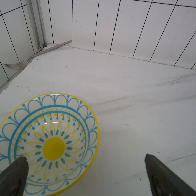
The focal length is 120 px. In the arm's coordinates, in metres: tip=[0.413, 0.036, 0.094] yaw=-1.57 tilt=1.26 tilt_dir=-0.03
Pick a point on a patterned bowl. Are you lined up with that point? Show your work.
Patterned bowl: pixel (54, 148)
Going straight down, the gripper lands at: (78, 174)
Offset right in the picture ≈ -0.033 m
Offset up in the picture ≈ 0.041 m
Picture right, in the arm's axes = (cos(yaw), sin(yaw)) = (cos(-1.57), sin(-1.57)) = (0.001, -1.000)
Picture up, in the arm's axes = (-sin(yaw), cos(yaw)) = (1.000, 0.001)
Move = offset right × picture right + offset up × picture up = -0.033 × (0.001, -1.000) + 0.041 × (1.000, 0.001) = (0.041, 0.033) m
Goal = tip + move = (0.413, 0.036) + (0.041, 0.033) = (0.454, 0.069) m
Distance to move = √(0.041² + 0.033²) = 0.053 m
Lined up (within 0.02 m)? 0.053 ≥ 0.02, so no
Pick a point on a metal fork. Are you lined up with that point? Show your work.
Metal fork: pixel (48, 50)
Going straight down, the gripper lands at: (78, 174)
Offset right in the picture ≈ -0.096 m
Offset up in the picture ≈ 0.329 m
Picture right, in the arm's axes = (cos(yaw), sin(yaw)) = (cos(-1.57), sin(-1.57)) = (0.001, -1.000)
Picture up, in the arm's axes = (-sin(yaw), cos(yaw)) = (1.000, 0.001)
Move = offset right × picture right + offset up × picture up = -0.096 × (0.001, -1.000) + 0.329 × (1.000, 0.001) = (0.329, 0.096) m
Goal = tip + move = (0.413, 0.036) + (0.329, 0.096) = (0.742, 0.132) m
Distance to move = √(0.329² + 0.096²) = 0.343 m
Lined up (within 0.02 m)? 0.343 ≥ 0.02, so no
